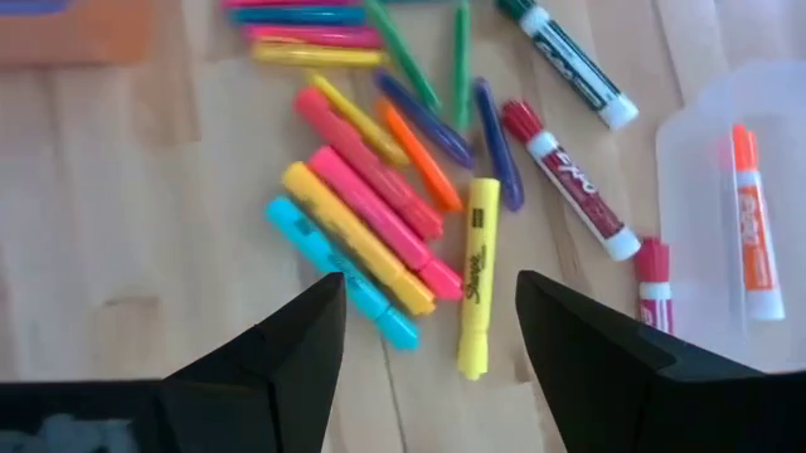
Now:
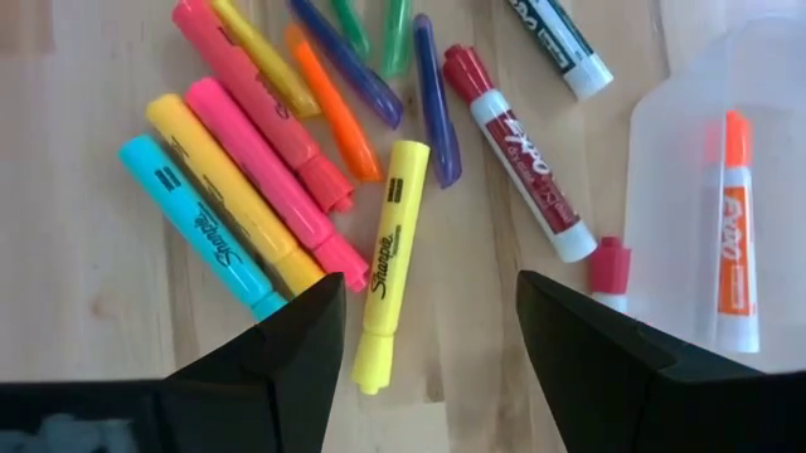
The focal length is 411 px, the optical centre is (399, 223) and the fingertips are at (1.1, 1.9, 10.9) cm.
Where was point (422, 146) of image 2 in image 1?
[494, 181]
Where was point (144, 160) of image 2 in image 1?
[283, 215]
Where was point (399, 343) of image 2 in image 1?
[492, 337]
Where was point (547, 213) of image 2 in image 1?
[598, 223]
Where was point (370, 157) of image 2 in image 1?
[454, 194]
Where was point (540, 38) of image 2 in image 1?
[577, 86]
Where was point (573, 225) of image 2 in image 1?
[620, 231]
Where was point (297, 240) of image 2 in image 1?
[405, 265]
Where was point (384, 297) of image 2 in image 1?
[478, 302]
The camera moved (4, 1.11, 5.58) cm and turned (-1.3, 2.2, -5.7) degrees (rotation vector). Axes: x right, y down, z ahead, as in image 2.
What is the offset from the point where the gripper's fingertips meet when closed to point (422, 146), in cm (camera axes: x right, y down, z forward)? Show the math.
In image 1: (494, 181)
Lens distortion: small
With the camera's turn undone = (494, 181) rotated by (1.3, -2.2, 5.7) degrees = (482, 181)
Parallax in x = 482 − 422 = 60 px
Pixels from centre = 482 − 399 = 83 px
Depth = (focal length × move right − pixels from centre × move ahead) ÷ parallax = (411 × 4 − 83 × 5.58) ÷ 60 = (1644 − 463.14) ÷ 60 = 1180.86 ÷ 60 = 19.7 cm
Right of the camera = (x − centre x) × depth ÷ focal length = (422 − 399) × 19.7 ÷ 411 = 1.1 cm
Down from the camera = (y − centre y) × depth ÷ focal length = (146 − 223) × 19.7 ÷ 411 = -3.7 cm
From the fingertips = (right, down, depth) − fingertips = (1.1, -3.7, 19.7) − (1.1, 1.9, 10.9) = (0.0, -5.6, 8.8) cm
Is that point where the fingertips would close? no
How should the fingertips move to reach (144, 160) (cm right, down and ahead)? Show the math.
In image 1: (283, 215)
Lens distortion: small
With the camera's turn undone = (283, 215) rotated by (1.3, -2.2, 5.7) degrees = (268, 193)
Parallax in x = 268 − 144 = 124 px
Pixels from centre = 268 − 399 = -131 px
Depth = (focal length × move right − pixels from centre × move ahead) ÷ parallax = (411 × 4 − (-131) × 5.58) ÷ 124 = (1644 − (-730.98)) ÷ 124 = 2374.98 ÷ 124 = 19.2 cm
Right of the camera ≈ -12.1 cm
Down from the camera ≈ -3.0 cm
From the fingertips = (right, down, depth) − fingertips = (-12.1, -3.0, 19.2) − (1.1, 1.9, 10.9) = (-13.2, -4.9, 8.3) cm
Is that point where the fingertips would close? no
